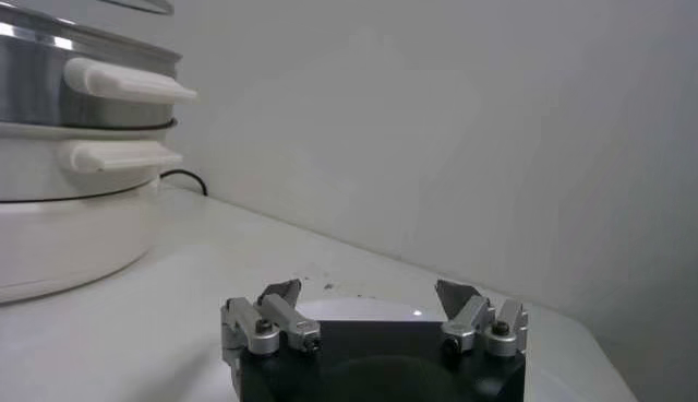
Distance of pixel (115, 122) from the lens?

28.5 cm

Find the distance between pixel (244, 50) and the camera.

57.8 cm

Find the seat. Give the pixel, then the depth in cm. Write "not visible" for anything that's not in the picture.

not visible

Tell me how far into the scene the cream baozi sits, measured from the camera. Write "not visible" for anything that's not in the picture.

not visible

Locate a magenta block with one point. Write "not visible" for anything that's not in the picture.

not visible

